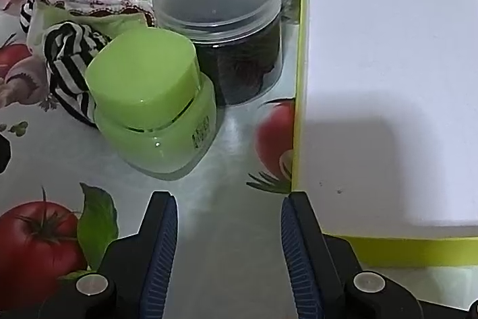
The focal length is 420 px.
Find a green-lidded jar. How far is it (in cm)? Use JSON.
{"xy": [154, 112], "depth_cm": 17.2}
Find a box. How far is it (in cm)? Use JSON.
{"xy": [443, 146], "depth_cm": 20.0}
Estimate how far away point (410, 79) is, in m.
0.23
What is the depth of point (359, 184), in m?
0.19
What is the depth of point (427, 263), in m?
0.15
